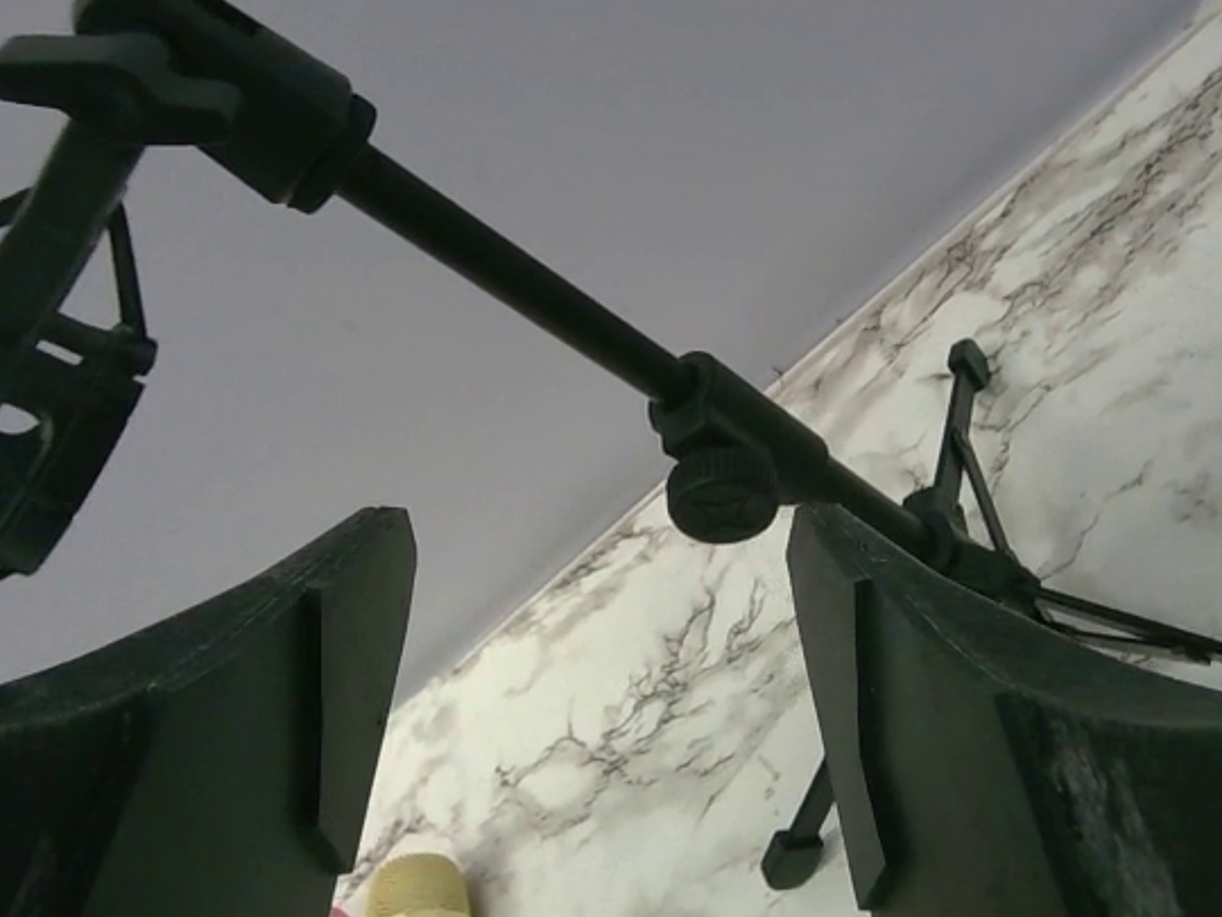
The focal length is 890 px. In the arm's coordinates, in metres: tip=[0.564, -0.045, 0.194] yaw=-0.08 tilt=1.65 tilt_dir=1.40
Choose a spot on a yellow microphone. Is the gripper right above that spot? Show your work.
Yellow microphone: at (417, 911)
Spot straight below the gripper: (1082, 821)
Error right in the picture ~ -0.258 m
Error up in the picture ~ 0.029 m, ignoring height (the point only appears below the landing spot because of the viewpoint)
Picture right, in the arm's axes = (cos(yaw), sin(yaw)) = (cos(-0.08), sin(-0.08)) = (0.997, -0.080)
Picture up, in the arm's axes = (-sin(yaw), cos(yaw)) = (0.080, 0.997)
Move = error right * picture right + error up * picture up = -0.258 * (0.997, -0.080) + 0.029 * (0.080, 0.997) = (-0.255, 0.050) m
New position = tip + move = (0.564, -0.045) + (-0.255, 0.050) = (0.309, 0.005) m
Distance to move = sqrt((-0.255)**2 + 0.050**2) = 0.260 m
Lined up (within 0.02 m)? 0.260 >= 0.02, so no
